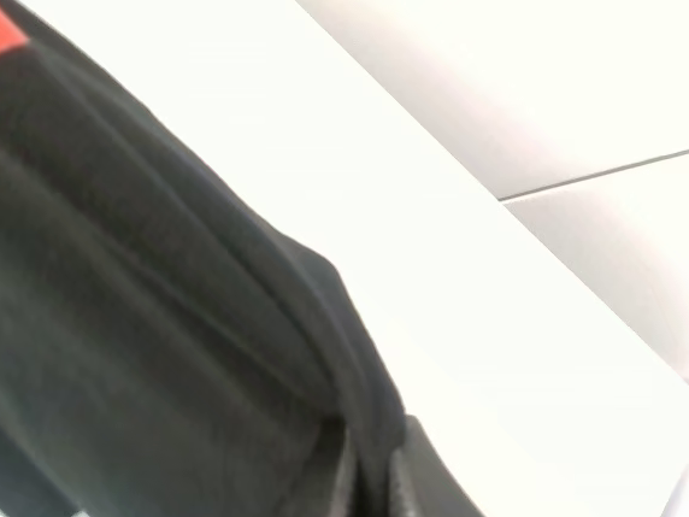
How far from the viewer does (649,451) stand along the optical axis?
0.484 meters

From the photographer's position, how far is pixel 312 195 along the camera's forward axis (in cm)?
39.4

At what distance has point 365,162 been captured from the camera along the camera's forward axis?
1.341ft

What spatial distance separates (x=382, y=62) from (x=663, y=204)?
0.225m

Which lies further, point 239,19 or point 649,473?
point 649,473

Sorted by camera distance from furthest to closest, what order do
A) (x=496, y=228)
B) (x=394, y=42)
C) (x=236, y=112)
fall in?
(x=394, y=42), (x=496, y=228), (x=236, y=112)

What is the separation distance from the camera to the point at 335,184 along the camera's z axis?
40.0 cm

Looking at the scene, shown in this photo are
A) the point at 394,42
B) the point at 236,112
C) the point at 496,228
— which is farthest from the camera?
the point at 394,42

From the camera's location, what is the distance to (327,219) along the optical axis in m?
0.397

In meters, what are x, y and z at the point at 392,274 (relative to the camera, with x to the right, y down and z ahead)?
(0.027, 0.009, 0.412)

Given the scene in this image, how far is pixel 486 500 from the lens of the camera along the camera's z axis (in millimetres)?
429

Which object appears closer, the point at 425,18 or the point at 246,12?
the point at 246,12

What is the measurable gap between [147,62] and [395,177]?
0.484 ft

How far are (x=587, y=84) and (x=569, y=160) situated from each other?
0.257 feet

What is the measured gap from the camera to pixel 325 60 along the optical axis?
0.402 metres

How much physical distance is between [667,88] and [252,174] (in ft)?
0.792

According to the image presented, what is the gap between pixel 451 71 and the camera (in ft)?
1.693

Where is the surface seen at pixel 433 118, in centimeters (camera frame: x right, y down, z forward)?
(7.0, -11.1, 57.6)

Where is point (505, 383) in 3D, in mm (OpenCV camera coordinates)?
(97, 75, 439)

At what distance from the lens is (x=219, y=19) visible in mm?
378

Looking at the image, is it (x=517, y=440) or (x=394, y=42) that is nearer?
(x=517, y=440)

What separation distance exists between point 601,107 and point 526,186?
123 millimetres

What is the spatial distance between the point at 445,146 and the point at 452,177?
171 mm
